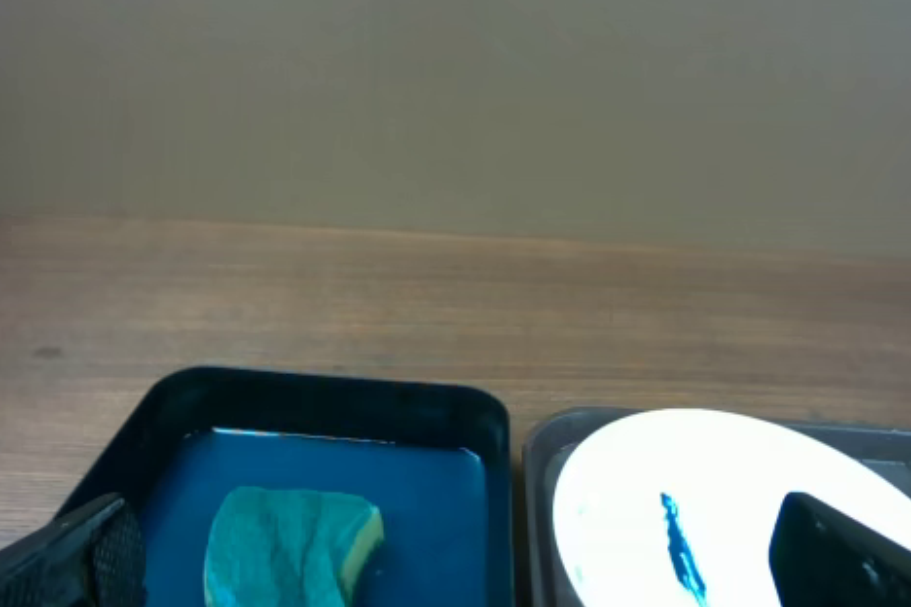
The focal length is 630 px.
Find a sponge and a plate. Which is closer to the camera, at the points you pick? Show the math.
Sponge: pixel (294, 539), depth ≈ 25.9 cm
Plate: pixel (676, 481), depth ≈ 33.9 cm
Compare the depths: 25.9 < 33.9
Closer to the camera: sponge
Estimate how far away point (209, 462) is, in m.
0.34
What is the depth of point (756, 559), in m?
0.30
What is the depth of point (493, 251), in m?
0.59
